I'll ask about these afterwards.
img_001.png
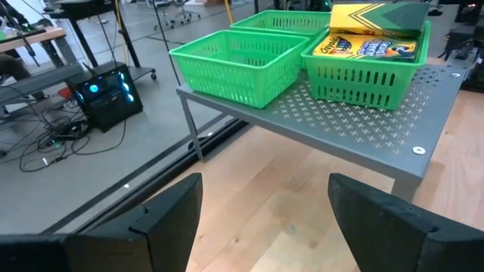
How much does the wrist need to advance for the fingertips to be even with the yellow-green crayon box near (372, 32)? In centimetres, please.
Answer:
20.9
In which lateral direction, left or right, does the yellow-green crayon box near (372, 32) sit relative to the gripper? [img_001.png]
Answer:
right
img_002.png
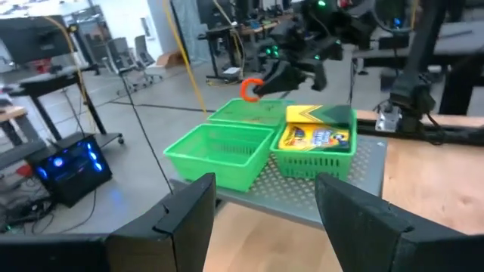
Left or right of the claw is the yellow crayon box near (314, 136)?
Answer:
right
